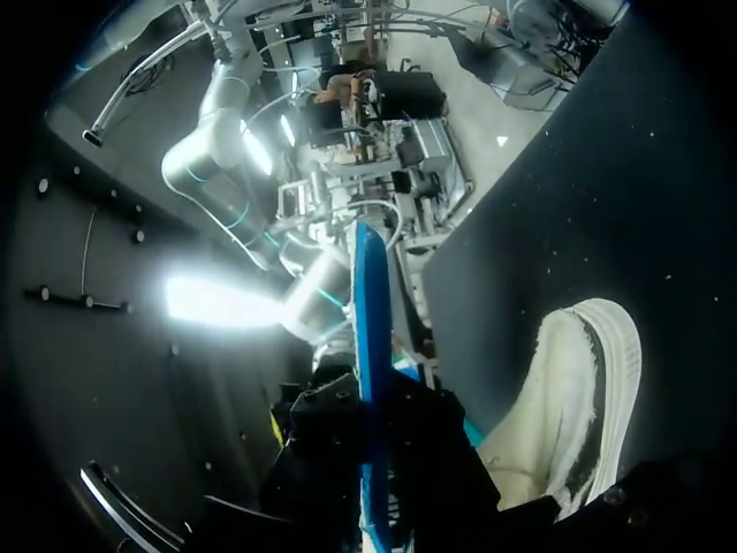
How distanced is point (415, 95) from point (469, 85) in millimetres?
521

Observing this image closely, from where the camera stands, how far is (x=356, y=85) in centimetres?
172.8

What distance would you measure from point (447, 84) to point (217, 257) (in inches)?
145.48

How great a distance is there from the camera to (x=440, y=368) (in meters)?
0.659

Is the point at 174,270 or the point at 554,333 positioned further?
the point at 174,270

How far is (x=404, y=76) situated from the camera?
5.022 ft

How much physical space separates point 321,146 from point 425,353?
2011mm

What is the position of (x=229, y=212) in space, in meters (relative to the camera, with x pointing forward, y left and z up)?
(0.481, 0.342, 0.168)

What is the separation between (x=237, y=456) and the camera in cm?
245.1

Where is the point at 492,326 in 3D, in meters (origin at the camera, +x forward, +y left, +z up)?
(0.312, -0.165, -0.060)

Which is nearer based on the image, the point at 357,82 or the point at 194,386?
the point at 357,82

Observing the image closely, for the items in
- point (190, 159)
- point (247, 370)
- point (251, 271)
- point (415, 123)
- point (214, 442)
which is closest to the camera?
point (190, 159)

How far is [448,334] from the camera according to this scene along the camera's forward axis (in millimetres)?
545

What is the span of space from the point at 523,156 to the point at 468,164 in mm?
1695

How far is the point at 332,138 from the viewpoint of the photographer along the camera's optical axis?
6.418 ft

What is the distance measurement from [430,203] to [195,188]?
252.5 centimetres

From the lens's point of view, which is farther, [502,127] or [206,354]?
[206,354]

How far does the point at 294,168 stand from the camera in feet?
16.837

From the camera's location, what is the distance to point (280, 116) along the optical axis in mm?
4686

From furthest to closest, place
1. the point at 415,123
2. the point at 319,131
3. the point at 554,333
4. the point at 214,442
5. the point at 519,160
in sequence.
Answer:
1. the point at 214,442
2. the point at 319,131
3. the point at 415,123
4. the point at 519,160
5. the point at 554,333

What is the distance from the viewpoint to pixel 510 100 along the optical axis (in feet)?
1.936

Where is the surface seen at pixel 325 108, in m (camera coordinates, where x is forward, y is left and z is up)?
(1.671, 0.432, 1.511)

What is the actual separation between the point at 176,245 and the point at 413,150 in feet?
9.673
